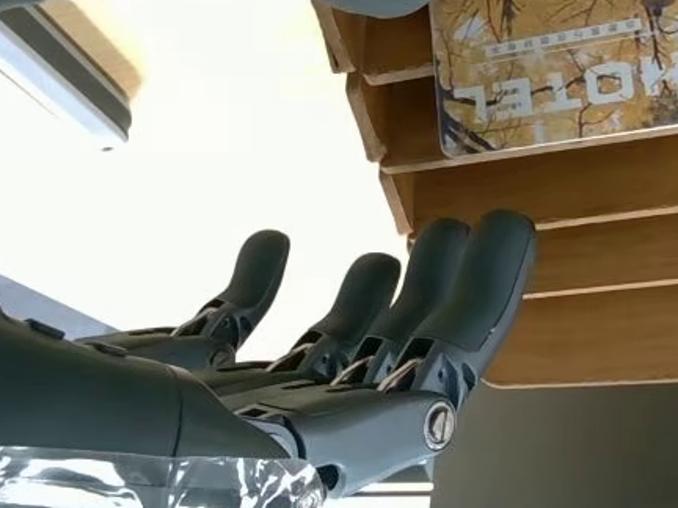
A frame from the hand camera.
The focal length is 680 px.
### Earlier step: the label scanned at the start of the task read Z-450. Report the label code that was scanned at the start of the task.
The label scanned at the start of the task read Z-450.

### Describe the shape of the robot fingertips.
The fingertips are elongated with rounded ends.

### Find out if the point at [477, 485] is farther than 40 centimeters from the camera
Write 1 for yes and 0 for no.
0

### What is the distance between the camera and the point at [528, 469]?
The camera is 27.7 centimeters from the point at [528, 469].

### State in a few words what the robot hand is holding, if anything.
Nothing, the hand is empty

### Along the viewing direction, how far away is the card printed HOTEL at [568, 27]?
Close to 13.6 centimeters.

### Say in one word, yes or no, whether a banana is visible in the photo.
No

